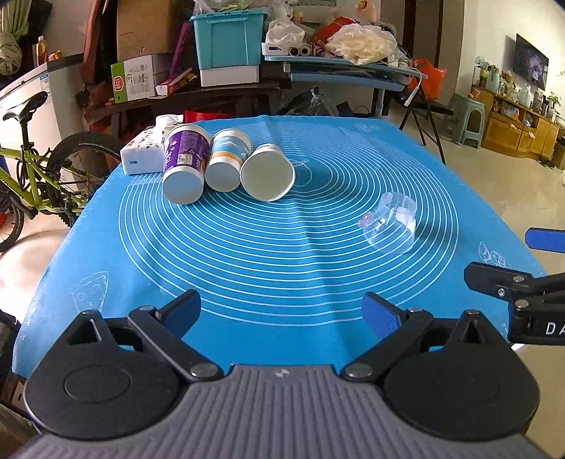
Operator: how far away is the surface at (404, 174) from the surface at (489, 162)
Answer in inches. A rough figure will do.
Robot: I'd say 84 in.
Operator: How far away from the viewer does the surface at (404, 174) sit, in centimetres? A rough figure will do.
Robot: The camera is 43 cm from the surface at (404, 174).
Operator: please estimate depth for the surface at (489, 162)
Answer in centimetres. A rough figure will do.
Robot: Looks like 174 cm.
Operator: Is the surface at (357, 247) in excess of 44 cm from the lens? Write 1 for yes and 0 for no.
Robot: 0
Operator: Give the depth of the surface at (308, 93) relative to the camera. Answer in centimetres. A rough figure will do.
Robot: Roughly 106 cm.
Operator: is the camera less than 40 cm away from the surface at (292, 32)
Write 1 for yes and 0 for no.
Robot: 0
